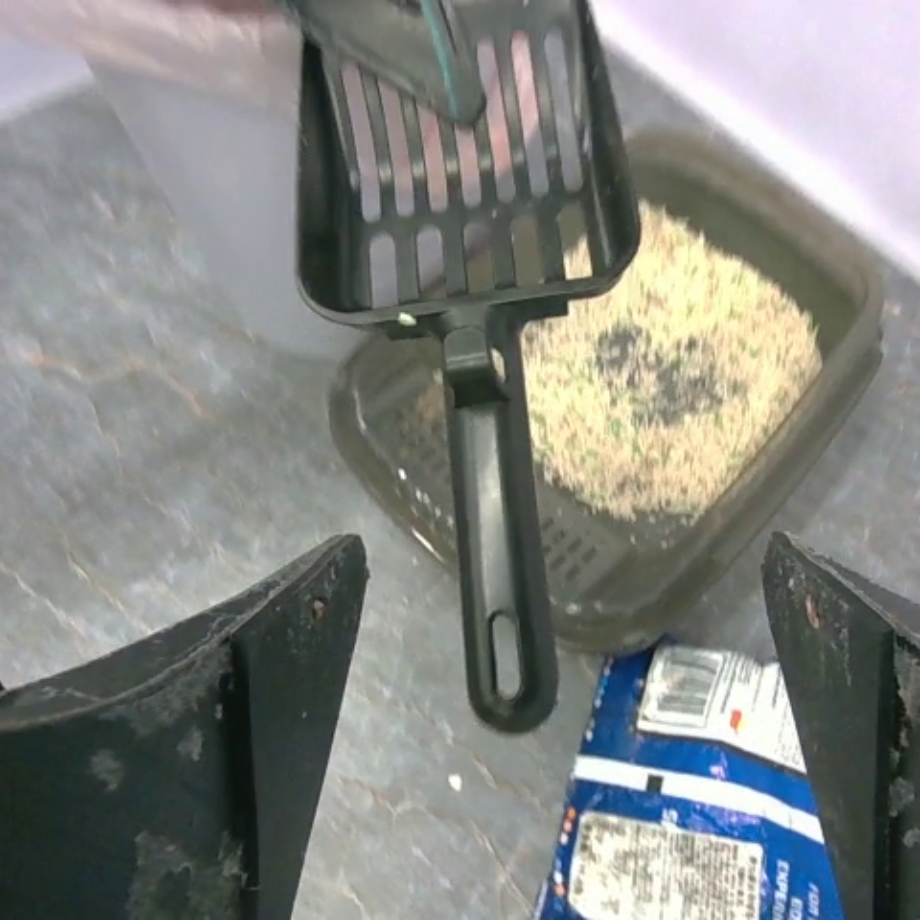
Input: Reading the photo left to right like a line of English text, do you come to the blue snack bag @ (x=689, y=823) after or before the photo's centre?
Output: after
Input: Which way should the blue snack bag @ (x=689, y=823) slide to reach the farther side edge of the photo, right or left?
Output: left
